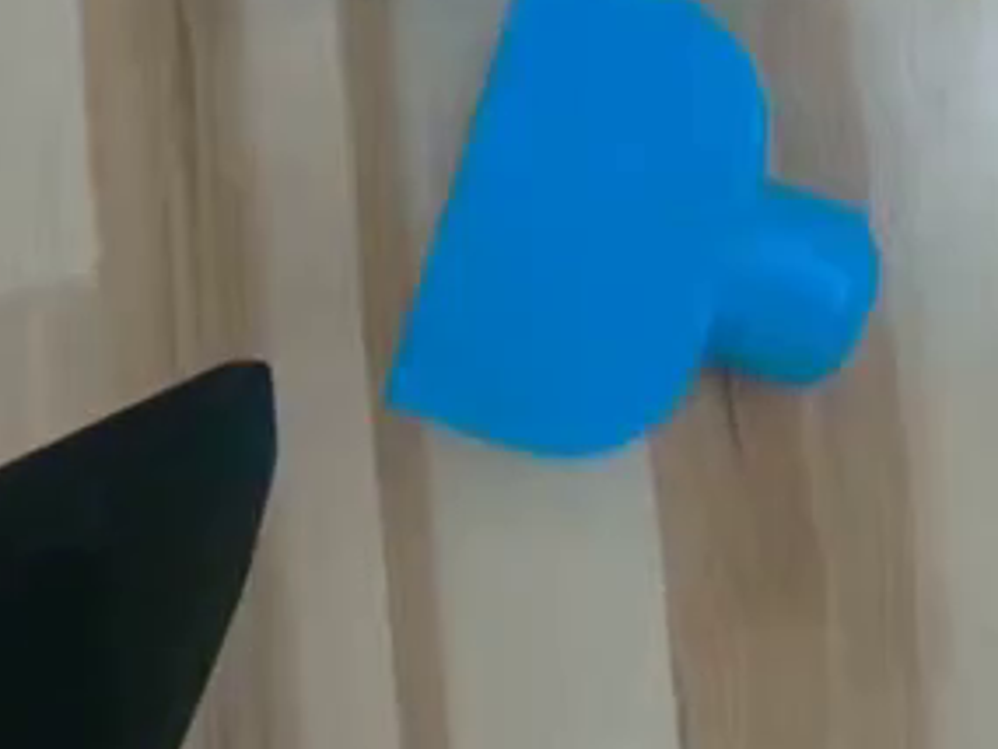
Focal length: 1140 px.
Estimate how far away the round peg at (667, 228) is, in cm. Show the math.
Actual size ≈ 5.8 cm
Opposite edges: (594, 454), (731, 32)
Size in the image = √((731 − 594)² + (454 − 32)²) = 444 px
Depth = focal length × actual size ÷ size in the image = 1140 × 5.8 ÷ 444 = 14.9 cm
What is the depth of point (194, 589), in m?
0.090
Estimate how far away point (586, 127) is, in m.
0.149
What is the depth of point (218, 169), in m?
0.186
